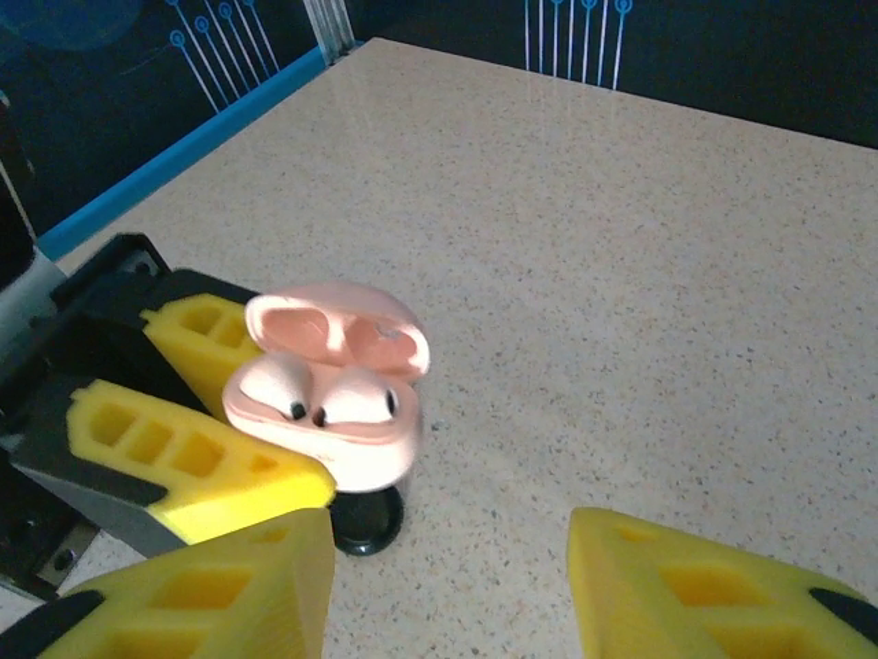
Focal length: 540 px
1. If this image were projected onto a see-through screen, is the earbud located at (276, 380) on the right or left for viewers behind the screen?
right
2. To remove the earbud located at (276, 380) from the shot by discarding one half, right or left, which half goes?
left
